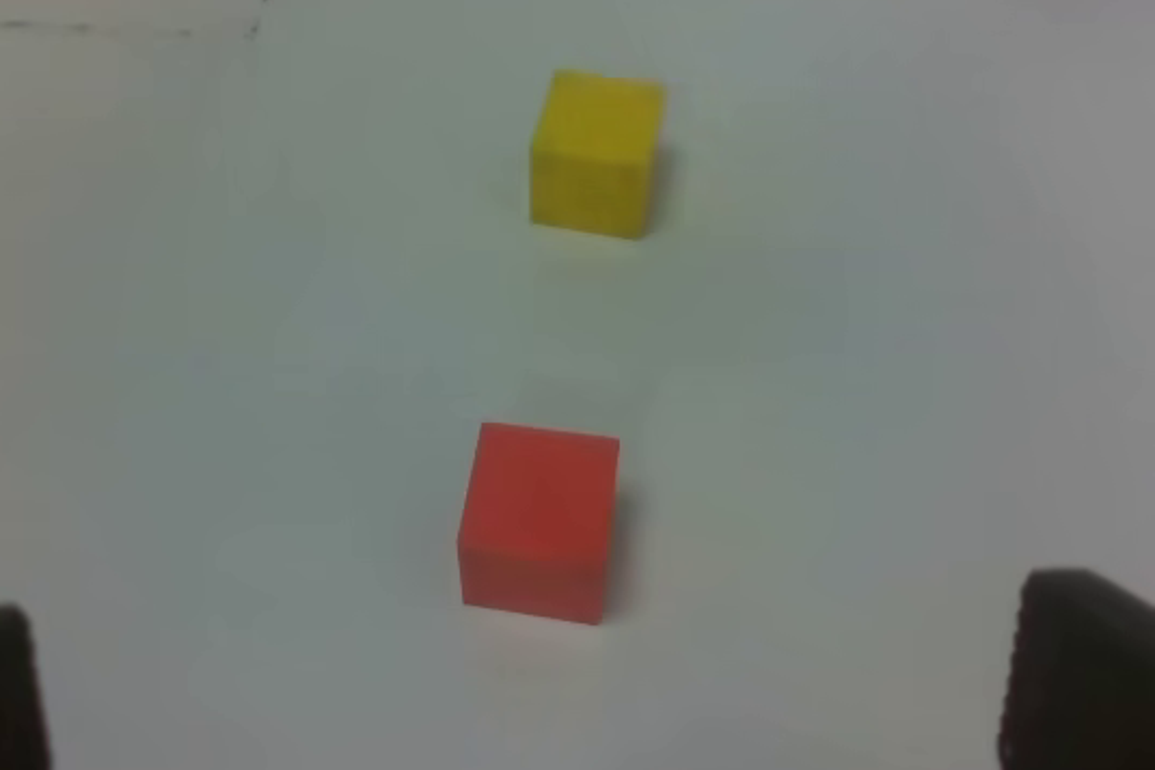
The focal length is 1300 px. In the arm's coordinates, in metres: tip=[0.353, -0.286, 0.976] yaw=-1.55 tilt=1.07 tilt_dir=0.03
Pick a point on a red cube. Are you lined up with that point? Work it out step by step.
Red cube: pixel (540, 520)
Where the gripper would land if it went straight down: below the image
Error right in the image ~ 0.015 m
Error up in the image ~ 0.130 m
Image right, in the arm's axes = (cos(yaw), sin(yaw)) = (cos(-1.55), sin(-1.55)) = (0.021, -1.000)
Image up, in the arm's axes = (-sin(yaw), cos(yaw)) = (1.000, 0.021)
Move = error right * image right + error up * image up = 0.015 * (0.021, -1.000) + 0.130 * (1.000, 0.021) = (0.130, -0.012) m
New position = tip + move = (0.353, -0.286) + (0.130, -0.012) = (0.483, -0.298) m
Length of the move = sqrt(0.130**2 + (-0.012)**2) = 0.131 m
Lined up (within 0.02 m)? 0.131 >= 0.02, so no
